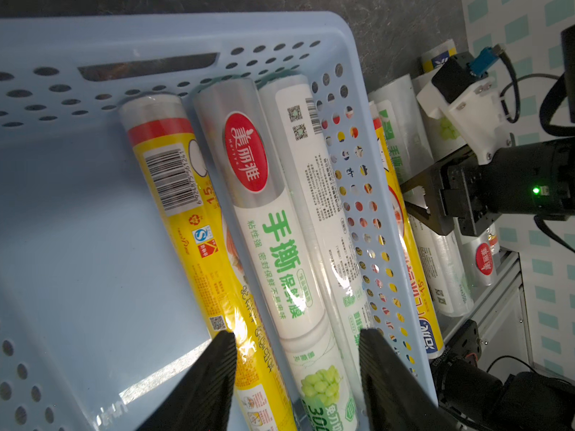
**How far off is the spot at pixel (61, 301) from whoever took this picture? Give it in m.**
0.161 m

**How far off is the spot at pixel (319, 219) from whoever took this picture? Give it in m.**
0.202 m

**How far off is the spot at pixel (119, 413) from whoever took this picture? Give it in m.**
0.180 m

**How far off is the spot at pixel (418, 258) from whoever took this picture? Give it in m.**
0.280 m

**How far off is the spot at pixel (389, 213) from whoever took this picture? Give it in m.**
0.192 m

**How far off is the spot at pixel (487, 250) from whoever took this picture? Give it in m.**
0.341 m

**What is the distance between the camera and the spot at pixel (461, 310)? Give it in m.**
0.305 m

